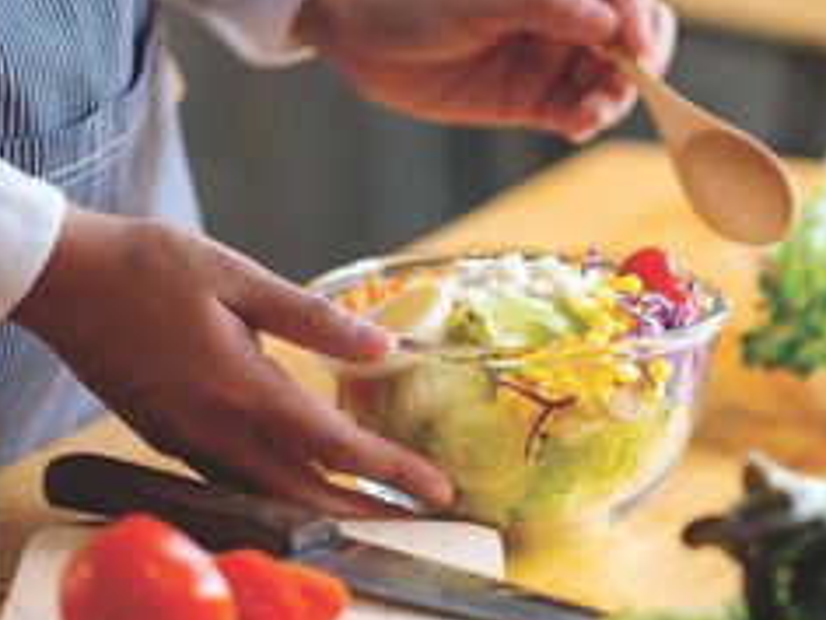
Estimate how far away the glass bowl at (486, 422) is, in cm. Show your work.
Endpoints: (313, 281), (709, 362)
Physical size ≈ 14.7 cm
Size in pixels = √((709 - 313)² + (362 - 281)²) = 404 px
Focal length ≈ 3860 px
Distance from the camera = focal length × physical size / size in pixels = 3860 × 14.7 / 404 = 140.5 cm
